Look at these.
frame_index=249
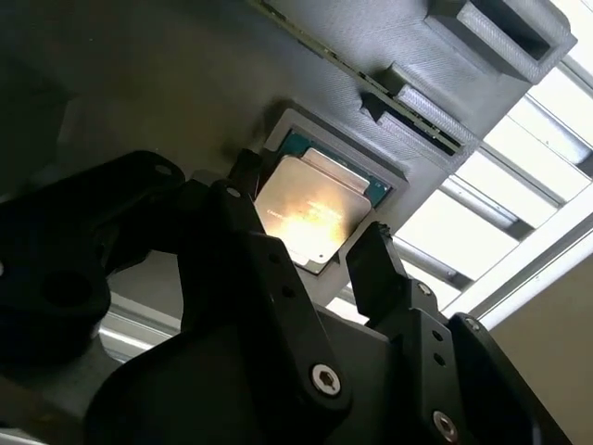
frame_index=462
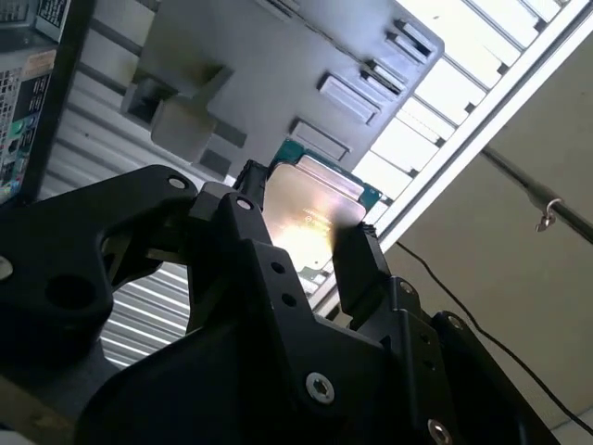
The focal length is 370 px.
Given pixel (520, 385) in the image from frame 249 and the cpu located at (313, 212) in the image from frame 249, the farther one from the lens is the cpu located at (313, 212) in the image from frame 249.
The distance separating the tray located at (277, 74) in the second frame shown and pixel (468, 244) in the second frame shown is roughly 1.319 m.
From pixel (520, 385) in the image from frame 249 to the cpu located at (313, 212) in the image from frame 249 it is 0.091 m.
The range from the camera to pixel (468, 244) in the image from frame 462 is 1.423 m.
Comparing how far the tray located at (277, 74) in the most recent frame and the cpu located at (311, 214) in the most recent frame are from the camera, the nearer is the cpu.
